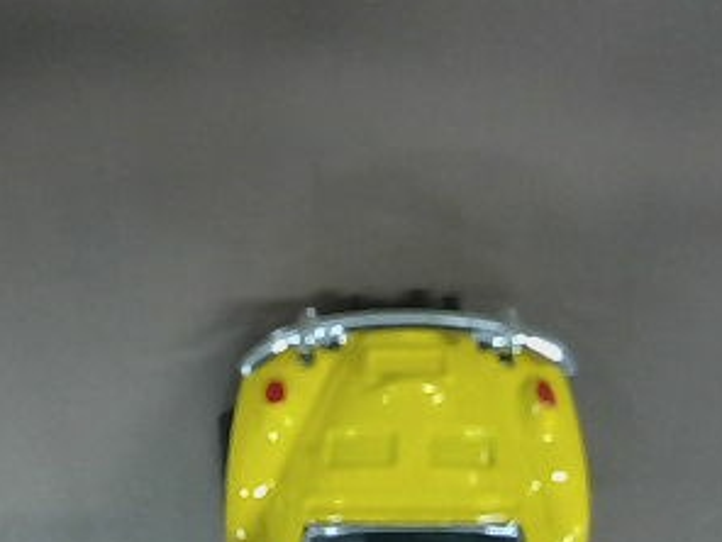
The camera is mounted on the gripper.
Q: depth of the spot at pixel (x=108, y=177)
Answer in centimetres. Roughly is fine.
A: 14
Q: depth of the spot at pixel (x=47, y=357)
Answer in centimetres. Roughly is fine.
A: 15
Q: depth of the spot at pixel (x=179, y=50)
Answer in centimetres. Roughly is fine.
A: 13
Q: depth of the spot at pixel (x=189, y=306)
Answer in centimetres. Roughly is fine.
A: 15
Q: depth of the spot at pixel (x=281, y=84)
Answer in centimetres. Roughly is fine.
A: 14
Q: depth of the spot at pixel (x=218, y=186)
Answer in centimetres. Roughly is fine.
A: 14
